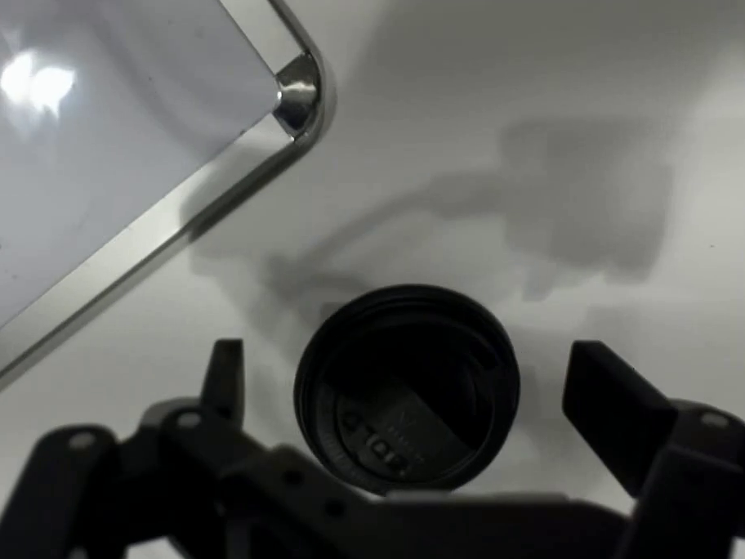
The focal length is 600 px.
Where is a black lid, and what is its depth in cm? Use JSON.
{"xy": [407, 373], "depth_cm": 20.1}
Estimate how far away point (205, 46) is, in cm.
18.7
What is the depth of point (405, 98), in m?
0.20
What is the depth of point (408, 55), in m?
0.19
